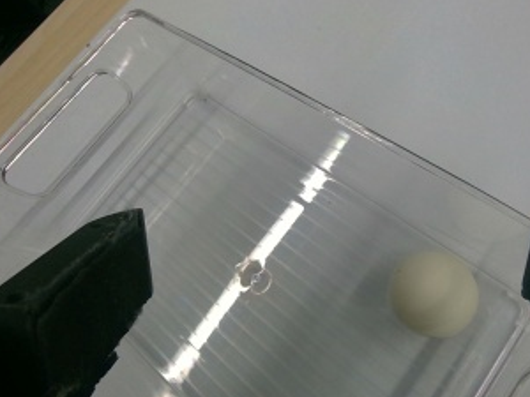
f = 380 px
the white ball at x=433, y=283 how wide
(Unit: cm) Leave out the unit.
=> 4
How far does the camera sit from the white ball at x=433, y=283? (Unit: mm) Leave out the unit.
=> 167
